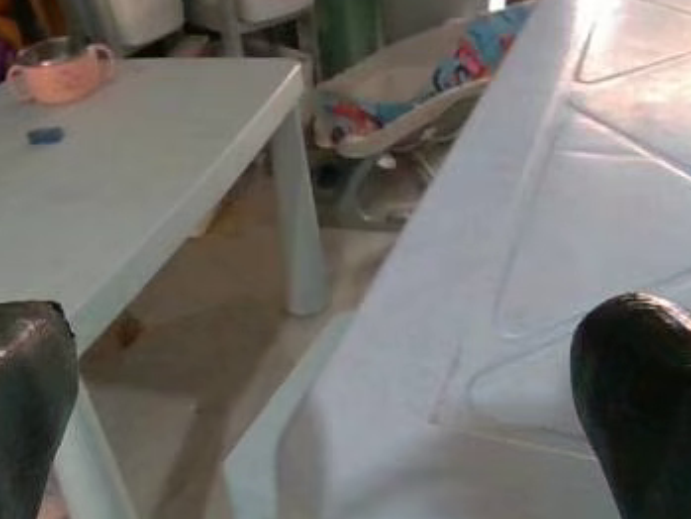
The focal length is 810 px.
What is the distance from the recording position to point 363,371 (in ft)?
0.598

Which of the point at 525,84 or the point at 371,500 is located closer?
the point at 371,500

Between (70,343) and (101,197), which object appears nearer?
(70,343)

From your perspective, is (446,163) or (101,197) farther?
(101,197)

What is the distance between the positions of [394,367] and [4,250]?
728mm

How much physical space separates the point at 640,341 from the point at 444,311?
0.366 feet

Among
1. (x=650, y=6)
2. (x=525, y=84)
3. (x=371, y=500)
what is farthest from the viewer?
(x=650, y=6)

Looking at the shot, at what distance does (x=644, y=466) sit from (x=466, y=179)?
18.3 cm

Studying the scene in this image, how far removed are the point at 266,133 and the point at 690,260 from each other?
917 mm

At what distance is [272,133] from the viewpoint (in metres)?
1.141

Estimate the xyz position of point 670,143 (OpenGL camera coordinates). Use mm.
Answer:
(106, 38, -277)

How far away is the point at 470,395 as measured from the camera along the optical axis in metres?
0.174

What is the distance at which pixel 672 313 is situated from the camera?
92 millimetres

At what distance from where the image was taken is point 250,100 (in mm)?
1099

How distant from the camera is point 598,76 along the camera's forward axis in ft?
1.112

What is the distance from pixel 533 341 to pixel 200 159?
801 mm

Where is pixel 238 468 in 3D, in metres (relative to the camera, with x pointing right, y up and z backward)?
(-0.107, -0.207, -0.785)

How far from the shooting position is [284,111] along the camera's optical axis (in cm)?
115.9

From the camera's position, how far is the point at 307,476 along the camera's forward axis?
157 millimetres

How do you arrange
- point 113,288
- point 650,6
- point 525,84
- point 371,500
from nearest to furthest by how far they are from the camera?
1. point 371,500
2. point 525,84
3. point 650,6
4. point 113,288

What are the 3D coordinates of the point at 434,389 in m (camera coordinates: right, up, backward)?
(0.019, -0.028, -0.176)

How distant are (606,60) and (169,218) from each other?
0.574 metres

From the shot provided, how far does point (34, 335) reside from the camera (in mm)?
89
